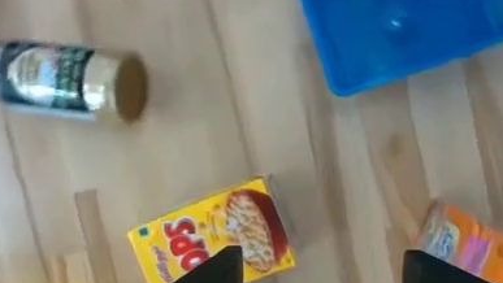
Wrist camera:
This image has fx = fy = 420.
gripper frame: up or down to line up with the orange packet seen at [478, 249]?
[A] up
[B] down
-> B
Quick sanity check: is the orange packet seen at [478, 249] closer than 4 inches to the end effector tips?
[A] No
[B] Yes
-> A
